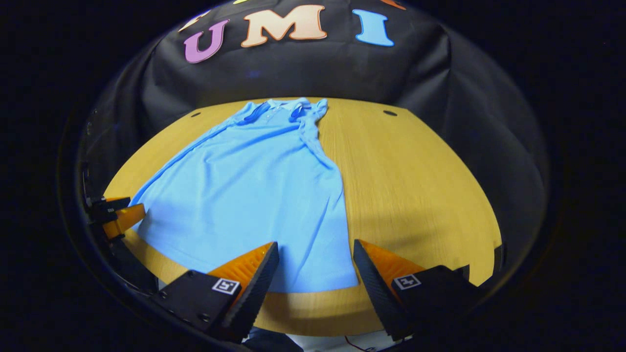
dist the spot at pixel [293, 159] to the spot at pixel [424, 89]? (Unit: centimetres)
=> Approximately 78.8 centimetres.
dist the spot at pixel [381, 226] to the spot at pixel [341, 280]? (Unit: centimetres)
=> Approximately 8.5 centimetres.
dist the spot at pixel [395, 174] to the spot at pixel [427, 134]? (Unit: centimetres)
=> Approximately 29.9 centimetres.
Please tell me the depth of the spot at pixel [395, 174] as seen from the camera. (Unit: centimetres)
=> Looks like 23.2 centimetres.
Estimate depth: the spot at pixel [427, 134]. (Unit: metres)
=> Roughly 0.370 metres from the viewpoint.
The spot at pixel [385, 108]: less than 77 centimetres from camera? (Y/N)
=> Y
